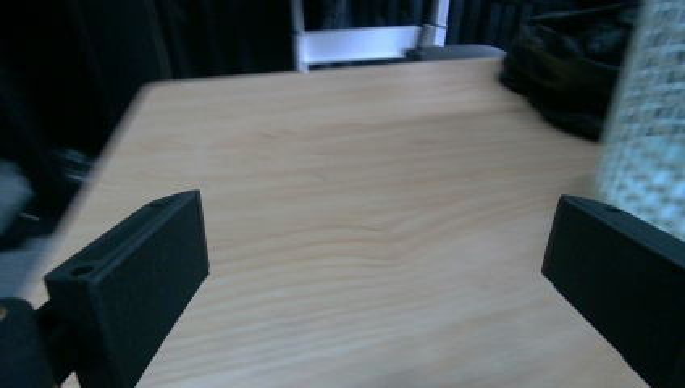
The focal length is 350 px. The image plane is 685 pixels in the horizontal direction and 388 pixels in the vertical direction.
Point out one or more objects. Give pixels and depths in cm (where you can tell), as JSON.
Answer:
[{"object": "basket", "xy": [645, 120]}, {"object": "bag", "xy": [564, 73], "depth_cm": 32.8}]

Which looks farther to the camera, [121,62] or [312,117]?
[121,62]

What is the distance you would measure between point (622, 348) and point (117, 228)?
0.348ft

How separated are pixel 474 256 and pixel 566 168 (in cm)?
14.0

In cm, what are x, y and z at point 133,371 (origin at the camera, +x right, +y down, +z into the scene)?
(-3.8, 3.2, 6.3)

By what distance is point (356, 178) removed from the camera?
0.27m

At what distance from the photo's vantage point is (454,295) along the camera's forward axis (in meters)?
0.18

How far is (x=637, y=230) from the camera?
0.235ft

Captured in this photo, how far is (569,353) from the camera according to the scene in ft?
0.51

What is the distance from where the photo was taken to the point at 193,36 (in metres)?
1.32

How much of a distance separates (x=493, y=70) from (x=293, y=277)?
0.45m

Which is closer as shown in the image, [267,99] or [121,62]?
[267,99]

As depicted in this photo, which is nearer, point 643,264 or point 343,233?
point 643,264

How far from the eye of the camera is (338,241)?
0.704ft

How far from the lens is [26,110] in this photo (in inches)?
38.90

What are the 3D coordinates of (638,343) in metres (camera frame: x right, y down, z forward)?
(0.058, 0.029, 0.069)

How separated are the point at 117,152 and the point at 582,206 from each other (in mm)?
349

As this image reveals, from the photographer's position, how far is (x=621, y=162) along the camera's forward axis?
19.4 centimetres
